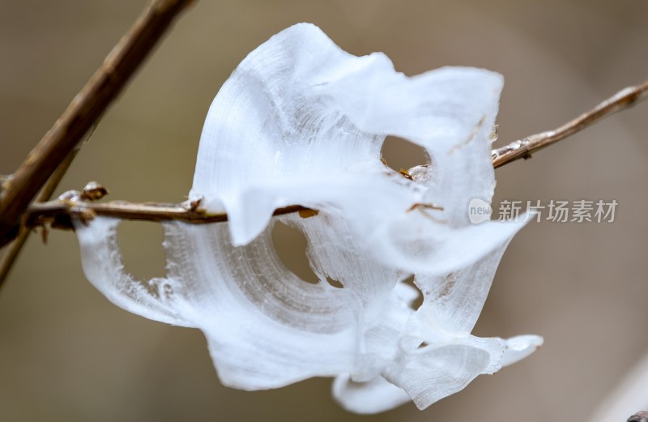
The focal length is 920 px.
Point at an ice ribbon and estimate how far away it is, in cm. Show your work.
Pixel: (351, 237)
Endpoints: (125, 309), (491, 163)
Size in the image = √((491 - 125)² + (309 - 163)²) = 394 px
True size ≈ 6.0 cm
Depth = focal length · true size / size in the image = 920 · 6.0 / 394 = 14.0 cm
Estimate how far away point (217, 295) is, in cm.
13.9
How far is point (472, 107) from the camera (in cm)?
13.5
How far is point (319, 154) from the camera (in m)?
0.145
